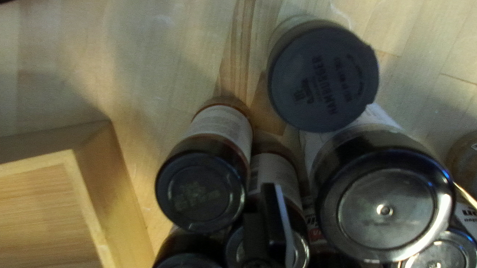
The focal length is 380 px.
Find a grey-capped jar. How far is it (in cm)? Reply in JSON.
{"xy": [324, 79], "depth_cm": 14.6}
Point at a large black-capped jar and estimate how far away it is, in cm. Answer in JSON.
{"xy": [385, 204], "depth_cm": 14.8}
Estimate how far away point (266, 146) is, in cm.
26.6
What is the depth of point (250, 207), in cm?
19.2
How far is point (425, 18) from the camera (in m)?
0.23
